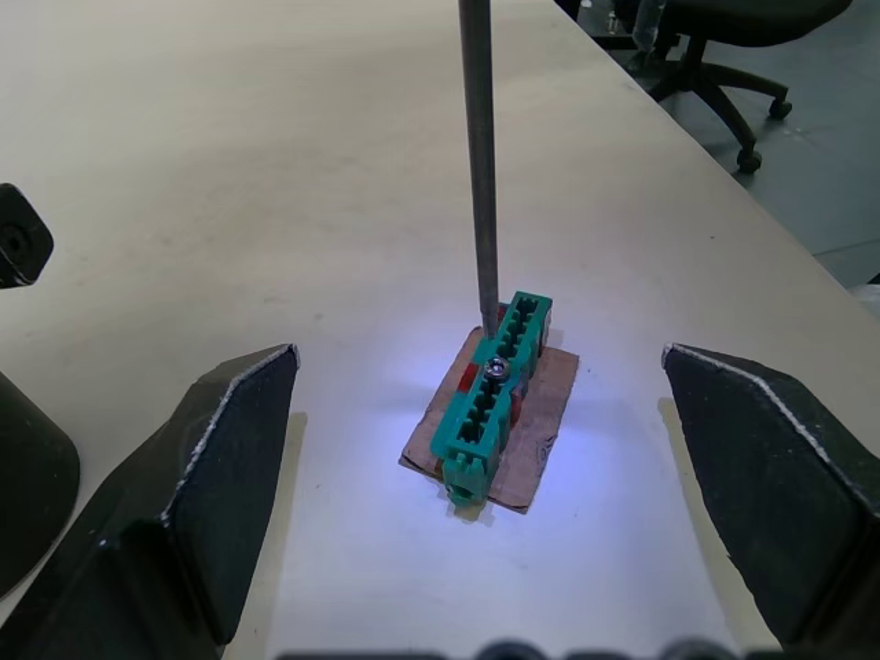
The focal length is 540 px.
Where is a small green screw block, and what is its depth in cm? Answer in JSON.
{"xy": [469, 440], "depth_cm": 9.9}
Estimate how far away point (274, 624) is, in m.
0.09
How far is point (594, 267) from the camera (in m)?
0.14
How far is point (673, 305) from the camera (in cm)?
13.2
